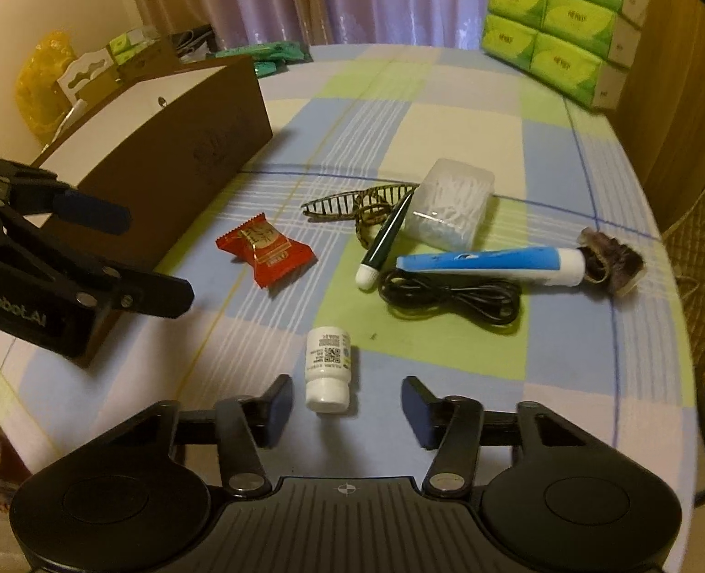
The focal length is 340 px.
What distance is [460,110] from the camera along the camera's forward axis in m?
0.384

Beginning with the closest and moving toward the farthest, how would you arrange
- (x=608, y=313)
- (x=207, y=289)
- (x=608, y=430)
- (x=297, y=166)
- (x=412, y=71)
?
(x=608, y=430)
(x=608, y=313)
(x=207, y=289)
(x=297, y=166)
(x=412, y=71)

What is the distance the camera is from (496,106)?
15.24 inches

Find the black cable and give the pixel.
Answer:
(453, 298)

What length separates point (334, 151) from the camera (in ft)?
1.167

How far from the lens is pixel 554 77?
39.0cm

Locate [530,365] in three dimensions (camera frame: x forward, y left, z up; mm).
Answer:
(197, -116, -50)

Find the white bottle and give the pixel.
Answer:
[328,371]

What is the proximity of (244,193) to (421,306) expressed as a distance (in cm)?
22.1

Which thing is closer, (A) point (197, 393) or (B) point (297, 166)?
(A) point (197, 393)

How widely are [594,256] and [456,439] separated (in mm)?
212

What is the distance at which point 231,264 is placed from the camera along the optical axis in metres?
0.277

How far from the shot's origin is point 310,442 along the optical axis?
187mm

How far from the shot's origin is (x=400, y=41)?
1.248 meters

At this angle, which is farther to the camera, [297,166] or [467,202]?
[297,166]

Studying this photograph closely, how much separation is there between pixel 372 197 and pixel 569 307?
18.2 centimetres

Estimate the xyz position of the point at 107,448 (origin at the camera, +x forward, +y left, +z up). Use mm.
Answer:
(55, 54, -35)

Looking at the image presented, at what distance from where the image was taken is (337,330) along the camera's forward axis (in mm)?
202

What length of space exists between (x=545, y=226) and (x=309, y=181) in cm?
22.8
